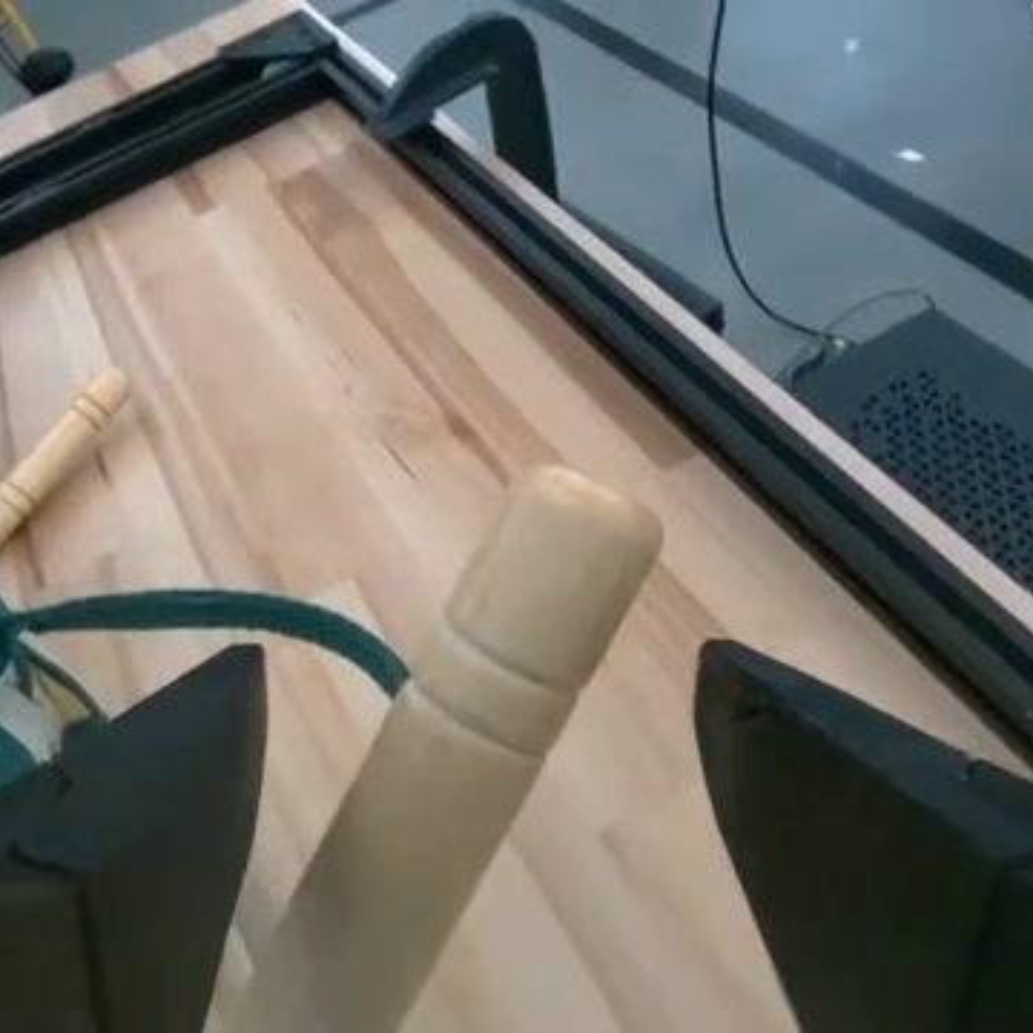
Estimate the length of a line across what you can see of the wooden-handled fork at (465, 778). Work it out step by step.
True size: about 1.7 cm
Opposite edges: (381, 732), (522, 809)
Size in pixels = sqrt((522 - 381)^2 + (809 - 732)^2) = 161 px
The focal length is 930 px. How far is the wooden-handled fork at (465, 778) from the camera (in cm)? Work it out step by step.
Depth = focal length * true size / size in pixels = 930 * 1.7 / 161 = 9.8 cm
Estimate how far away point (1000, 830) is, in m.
0.064
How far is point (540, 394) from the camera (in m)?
0.374
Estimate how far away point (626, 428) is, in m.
0.353
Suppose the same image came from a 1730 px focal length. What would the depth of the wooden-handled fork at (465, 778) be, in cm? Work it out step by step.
Depth = focal length * true size / size in pixels = 1730 * 1.7 / 161 = 18.3 cm
